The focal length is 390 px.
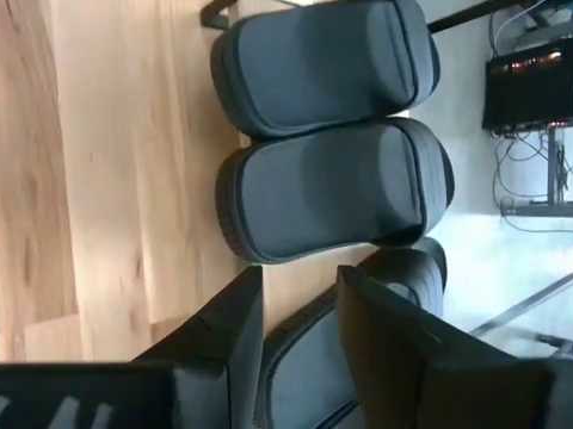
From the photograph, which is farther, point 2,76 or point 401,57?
point 401,57

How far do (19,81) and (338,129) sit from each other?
0.20m

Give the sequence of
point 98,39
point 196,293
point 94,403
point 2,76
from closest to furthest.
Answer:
1. point 94,403
2. point 2,76
3. point 98,39
4. point 196,293

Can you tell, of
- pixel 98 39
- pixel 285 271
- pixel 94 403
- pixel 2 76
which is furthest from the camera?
pixel 285 271

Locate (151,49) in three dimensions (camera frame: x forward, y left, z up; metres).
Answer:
(0.260, 0.093, 0.113)

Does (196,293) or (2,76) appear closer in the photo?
(2,76)

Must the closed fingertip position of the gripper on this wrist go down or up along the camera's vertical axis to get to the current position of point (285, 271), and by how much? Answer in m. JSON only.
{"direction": "down", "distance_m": 0.032}

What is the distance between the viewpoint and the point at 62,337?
229 mm

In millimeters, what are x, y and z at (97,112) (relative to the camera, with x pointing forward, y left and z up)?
(239, 120, 65)

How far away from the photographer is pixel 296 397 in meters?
0.26

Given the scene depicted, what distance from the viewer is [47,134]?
0.724 feet

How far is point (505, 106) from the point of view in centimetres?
200.8

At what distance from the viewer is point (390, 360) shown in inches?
2.83

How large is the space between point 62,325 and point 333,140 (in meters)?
0.21

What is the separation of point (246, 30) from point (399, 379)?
0.697ft

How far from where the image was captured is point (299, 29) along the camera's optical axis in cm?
25.1

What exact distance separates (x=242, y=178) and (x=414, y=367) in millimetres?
172

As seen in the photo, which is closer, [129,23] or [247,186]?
[247,186]

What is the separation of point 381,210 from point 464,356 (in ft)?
0.84

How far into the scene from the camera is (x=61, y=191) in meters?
0.23

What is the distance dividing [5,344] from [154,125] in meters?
0.16

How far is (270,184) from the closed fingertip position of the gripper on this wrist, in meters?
0.14

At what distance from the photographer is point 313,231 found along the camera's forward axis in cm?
26.7

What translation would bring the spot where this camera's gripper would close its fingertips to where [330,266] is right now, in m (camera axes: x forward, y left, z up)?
(0.269, -0.036, -0.032)

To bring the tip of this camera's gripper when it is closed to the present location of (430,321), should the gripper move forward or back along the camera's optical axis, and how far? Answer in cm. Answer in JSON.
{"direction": "back", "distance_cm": 3.6}

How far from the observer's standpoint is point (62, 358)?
9.03 inches

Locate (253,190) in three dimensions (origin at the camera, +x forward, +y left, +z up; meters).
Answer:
(0.229, 0.020, 0.015)
